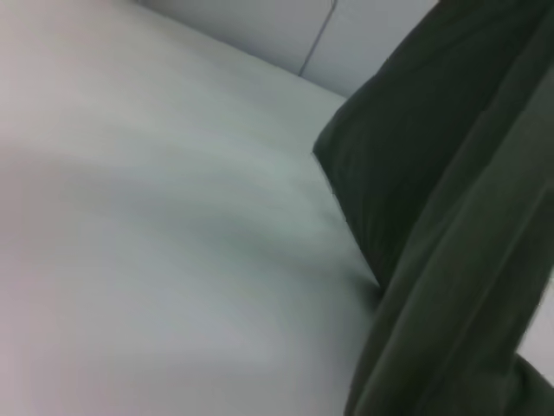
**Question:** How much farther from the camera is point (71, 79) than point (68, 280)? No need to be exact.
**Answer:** ~153 millimetres

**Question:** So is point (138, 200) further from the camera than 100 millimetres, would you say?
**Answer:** yes

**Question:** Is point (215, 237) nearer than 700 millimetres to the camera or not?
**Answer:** yes

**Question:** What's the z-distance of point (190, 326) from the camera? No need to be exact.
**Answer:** ~234 millimetres

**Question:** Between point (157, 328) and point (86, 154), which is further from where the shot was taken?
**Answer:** point (86, 154)

